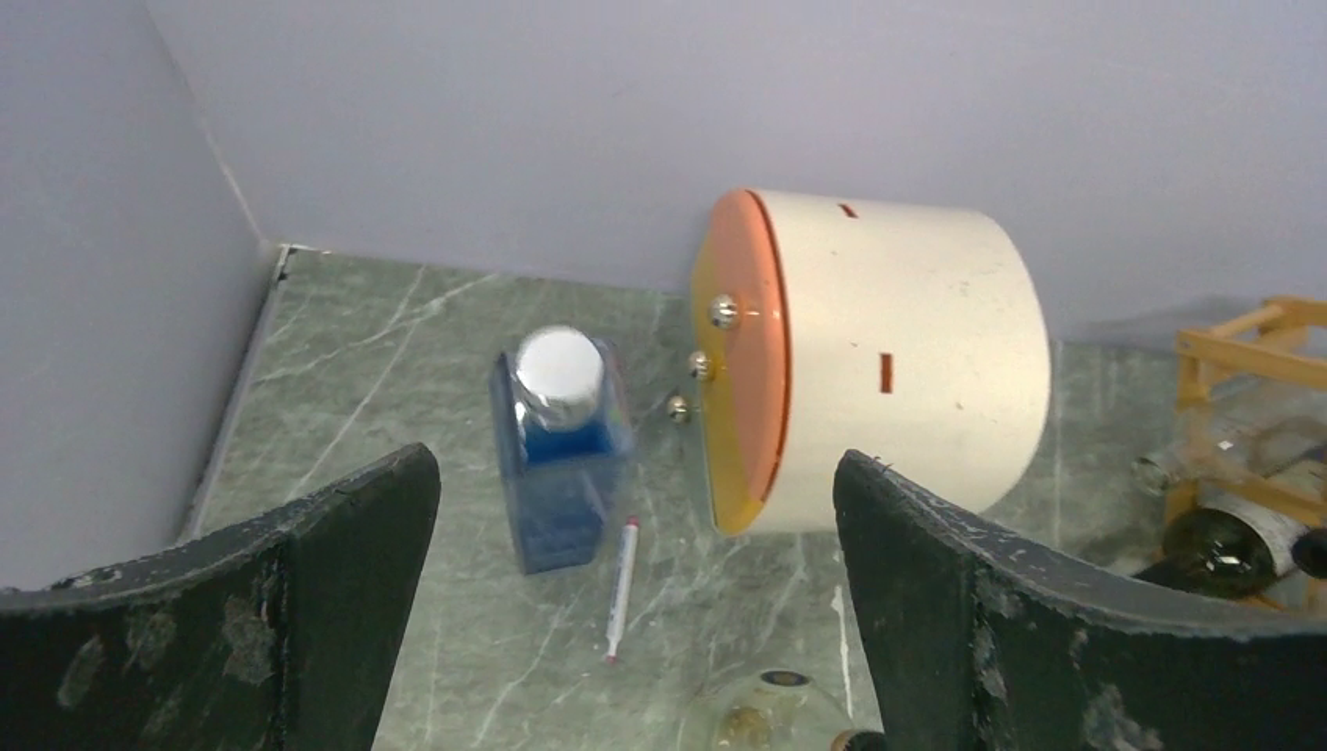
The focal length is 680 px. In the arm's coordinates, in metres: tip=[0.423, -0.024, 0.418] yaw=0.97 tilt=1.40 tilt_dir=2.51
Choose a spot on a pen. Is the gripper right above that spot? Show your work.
Pen: pixel (632, 524)
Going straight down, the gripper lands at: (566, 665)
Gap right in the picture ≈ 0.046 m
Gap up in the picture ≈ 0.107 m
Picture right, in the arm's axes = (cos(yaw), sin(yaw)) = (cos(0.97), sin(0.97)) = (0.565, 0.825)
Picture up, in the arm's axes = (-sin(yaw), cos(yaw)) = (-0.825, 0.565)
Move = gap right * picture right + gap up * picture up = 0.046 * (0.565, 0.825) + 0.107 * (-0.825, 0.565) = (-0.062, 0.098) m
Goal = tip + move = (0.423, -0.024) + (-0.062, 0.098) = (0.361, 0.074) m
Distance to move = sqrt((-0.062)^2 + 0.098^2) = 0.116 m
Lined up (within 0.02 m)? 0.116 >= 0.02, so no
